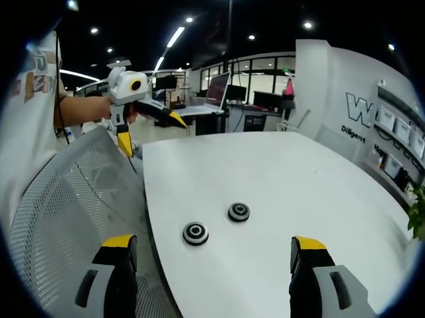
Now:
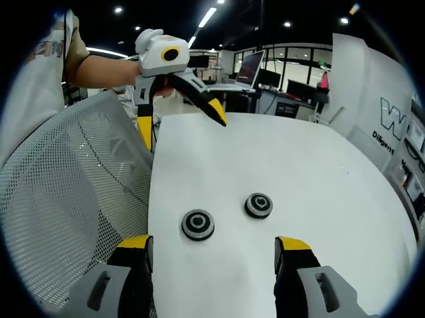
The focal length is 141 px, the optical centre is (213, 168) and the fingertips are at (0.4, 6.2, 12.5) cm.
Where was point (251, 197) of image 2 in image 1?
[232, 207]
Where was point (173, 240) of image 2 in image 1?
[177, 246]
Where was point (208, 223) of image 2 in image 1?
[203, 231]
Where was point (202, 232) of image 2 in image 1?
[200, 238]
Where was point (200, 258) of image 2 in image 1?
[202, 258]
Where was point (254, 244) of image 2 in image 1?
[240, 241]
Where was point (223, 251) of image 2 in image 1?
[218, 252]
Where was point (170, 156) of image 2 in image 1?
[158, 179]
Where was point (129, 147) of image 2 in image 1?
[118, 173]
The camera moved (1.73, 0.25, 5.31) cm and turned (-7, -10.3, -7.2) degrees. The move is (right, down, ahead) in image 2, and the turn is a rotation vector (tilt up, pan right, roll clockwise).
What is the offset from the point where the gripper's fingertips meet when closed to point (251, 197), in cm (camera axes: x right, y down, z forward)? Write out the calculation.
In image 1: (232, 207)
Lens distortion: small
Without the rotation = (232, 207) rotated by (7, 10.3, 7.2) degrees = (254, 194)
Disparity in x = 254 - 251 = 3 px, too small to triangulate
Depth ≈ 20.7 cm
Right of the camera ≈ 5.7 cm
Down from the camera ≈ 4.5 cm
Offset = (right, down, depth) - fingertips = (5.7, 4.5, 20.7) - (0.4, 6.2, 12.5) = (5.3, -1.7, 8.2) cm
Between the fingers? no
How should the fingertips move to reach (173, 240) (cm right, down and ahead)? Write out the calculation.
In image 1: (177, 246)
Lens distortion: too large to triangulate
Depth ≈ 16.2 cm
Right of the camera ≈ -5.3 cm
Down from the camera ≈ 9.4 cm
Offset = (right, down, depth) - fingertips = (-5.3, 9.4, 16.2) - (0.4, 6.2, 12.5) = (-5.7, 3.2, 3.7) cm
Between the fingers? no
